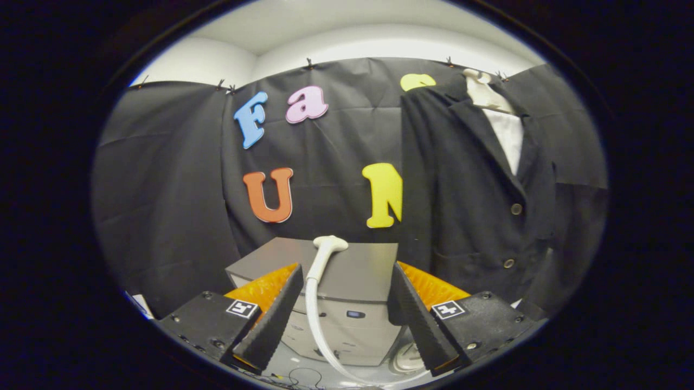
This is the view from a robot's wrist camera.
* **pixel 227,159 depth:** 74.5 cm
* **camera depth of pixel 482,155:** 22.8 cm
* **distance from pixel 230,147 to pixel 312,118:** 49.5 cm
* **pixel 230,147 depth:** 73.9 cm
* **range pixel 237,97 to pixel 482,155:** 118.5 cm
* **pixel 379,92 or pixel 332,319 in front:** pixel 332,319
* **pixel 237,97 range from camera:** 69.2 cm
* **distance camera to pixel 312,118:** 70.1 cm
